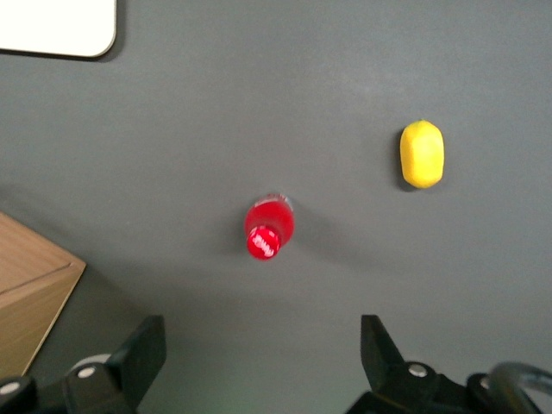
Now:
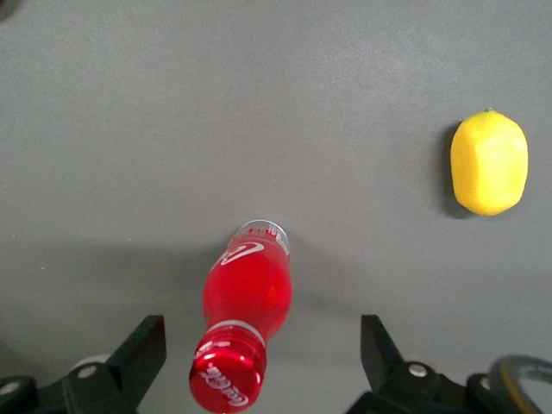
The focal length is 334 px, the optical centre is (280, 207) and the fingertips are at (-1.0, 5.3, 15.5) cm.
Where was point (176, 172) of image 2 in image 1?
[218, 159]
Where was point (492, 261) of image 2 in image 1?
[429, 221]
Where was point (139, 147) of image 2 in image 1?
[195, 142]
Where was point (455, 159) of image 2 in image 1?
[402, 151]
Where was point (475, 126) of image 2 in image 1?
[412, 130]
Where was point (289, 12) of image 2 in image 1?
[294, 55]
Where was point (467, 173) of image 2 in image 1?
[408, 160]
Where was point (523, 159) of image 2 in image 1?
[440, 151]
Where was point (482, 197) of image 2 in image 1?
[416, 175]
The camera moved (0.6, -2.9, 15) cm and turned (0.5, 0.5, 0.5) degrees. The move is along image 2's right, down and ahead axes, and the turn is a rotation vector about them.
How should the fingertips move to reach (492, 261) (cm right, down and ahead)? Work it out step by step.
In image 1: (429, 221)
Lens distortion: small
Corrected for the turn = (429, 221) rotated by (-0.5, -0.5, -0.5) degrees = (426, 223)
Shift in x = 426 - 492 = -66 px
Pixels from centre = 426 - 280 = 146 px
Depth = (focal length * move right - pixels from centre * move ahead) / shift = (334 * 0.6 - 146 * 15) / (-66) = (200.4 - 2190) / (-66) = -1989.6 / (-66) = 30.1 cm
Right of the camera ≈ 19.3 cm
Down from the camera ≈ 5.0 cm
From the fingertips = (right, down, depth) - fingertips = (19.3, 5.0, 30.1) - (-1.0, 5.3, 15.5) = (20.3, -0.3, 14.6) cm
If I closed now, would that point be between the fingertips? no
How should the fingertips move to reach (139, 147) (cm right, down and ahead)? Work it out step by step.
In image 1: (195, 142)
Lens distortion: small
Corrected for the turn = (195, 142) rotated by (-0.5, -0.5, -0.5) degrees = (191, 146)
Shift in x = 191 - 139 = 52 px
Pixels from centre = 191 - 280 = -89 px
Depth = (focal length * move right - pixels from centre * move ahead) / shift = (334 * 0.6 - (-89) * 15) / 52 = (200.4 - (-1335)) / 52 = 1535.4 / 52 = 29.5 cm
Right of the camera = (x - centre x) * depth / focal length = (139 - 280) * 29.5 / 334 = -12.5 cm
Down from the camera = (y - centre y) * depth / focal length = (147 - 207) * 29.5 / 334 = -5.3 cm
From the fingertips = (right, down, depth) - fingertips = (-12.5, -5.3, 29.5) - (-1.0, 5.3, 15.5) = (-11.5, -10.6, 14.0) cm
If I closed now, would that point be between the fingertips? no
